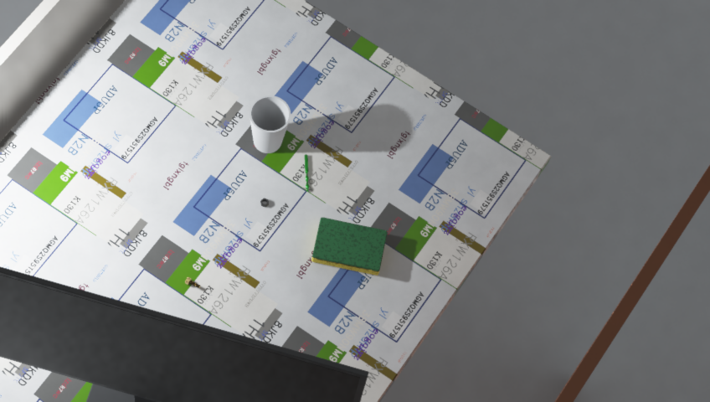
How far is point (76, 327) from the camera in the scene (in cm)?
225.4

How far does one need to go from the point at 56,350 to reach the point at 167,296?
0.352 metres

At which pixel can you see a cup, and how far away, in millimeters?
(269,122), 2817 millimeters

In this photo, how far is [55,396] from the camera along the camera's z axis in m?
2.613

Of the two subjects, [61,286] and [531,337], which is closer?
[61,286]

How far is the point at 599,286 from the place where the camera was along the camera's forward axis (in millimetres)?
3663

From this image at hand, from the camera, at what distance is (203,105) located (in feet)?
9.332

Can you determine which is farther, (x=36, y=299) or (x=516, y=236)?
(x=516, y=236)

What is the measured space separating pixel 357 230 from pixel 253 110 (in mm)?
262

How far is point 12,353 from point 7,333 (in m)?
0.085

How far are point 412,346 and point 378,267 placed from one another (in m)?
0.139

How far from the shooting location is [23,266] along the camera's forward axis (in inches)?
106.17

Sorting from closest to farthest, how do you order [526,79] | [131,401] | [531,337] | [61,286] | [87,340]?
1. [61,286]
2. [87,340]
3. [131,401]
4. [531,337]
5. [526,79]

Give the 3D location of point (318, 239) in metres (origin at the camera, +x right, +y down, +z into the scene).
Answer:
(-0.060, 0.064, 2.735)

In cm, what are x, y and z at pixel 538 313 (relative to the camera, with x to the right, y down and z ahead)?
(39.9, 24.5, 362.4)

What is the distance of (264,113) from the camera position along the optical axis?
279.1cm

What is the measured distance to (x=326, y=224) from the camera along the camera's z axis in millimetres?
2747

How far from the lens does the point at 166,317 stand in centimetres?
213.4
